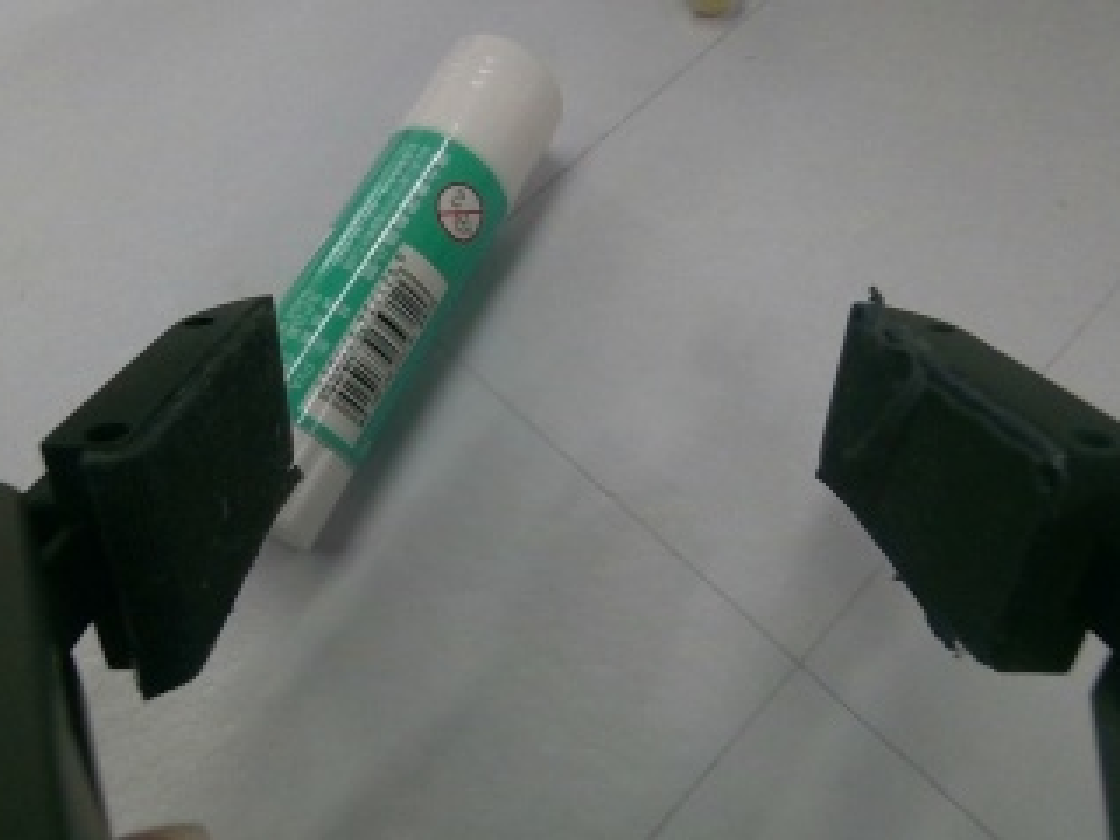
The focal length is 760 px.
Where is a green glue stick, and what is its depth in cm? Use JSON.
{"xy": [404, 288], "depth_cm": 12.3}
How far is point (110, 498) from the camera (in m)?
0.07
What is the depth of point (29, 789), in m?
0.05
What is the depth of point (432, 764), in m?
0.11
